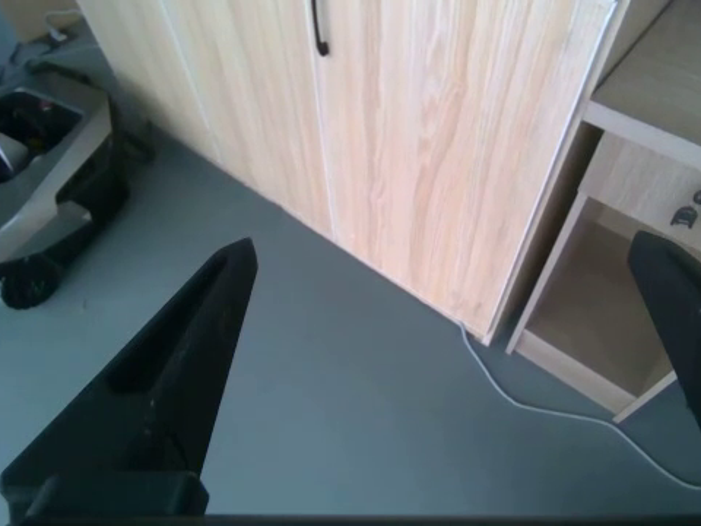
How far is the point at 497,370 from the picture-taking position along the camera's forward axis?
3.341ft

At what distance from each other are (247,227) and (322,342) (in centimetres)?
37.3

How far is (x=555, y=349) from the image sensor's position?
921 millimetres

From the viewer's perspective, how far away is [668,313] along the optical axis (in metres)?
0.106

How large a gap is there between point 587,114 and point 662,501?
30.50 inches

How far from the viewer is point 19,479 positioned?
0.073m

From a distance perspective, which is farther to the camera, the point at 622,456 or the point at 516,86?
the point at 622,456

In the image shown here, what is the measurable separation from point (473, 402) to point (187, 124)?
91.6 centimetres

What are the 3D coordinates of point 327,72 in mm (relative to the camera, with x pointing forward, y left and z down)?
(765, 31, -295)

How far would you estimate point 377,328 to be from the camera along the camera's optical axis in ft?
3.545

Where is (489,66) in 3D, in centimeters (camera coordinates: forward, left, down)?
(57.7, -17.1, -23.7)

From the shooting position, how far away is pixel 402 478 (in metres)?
0.897

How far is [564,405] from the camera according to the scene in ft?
3.179

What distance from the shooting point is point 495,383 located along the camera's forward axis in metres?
0.999

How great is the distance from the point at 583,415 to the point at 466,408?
0.244 metres

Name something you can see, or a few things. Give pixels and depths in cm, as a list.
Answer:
- floor (365,395): 99.2 cm

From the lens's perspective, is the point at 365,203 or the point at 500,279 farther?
the point at 365,203

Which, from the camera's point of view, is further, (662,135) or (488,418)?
(488,418)
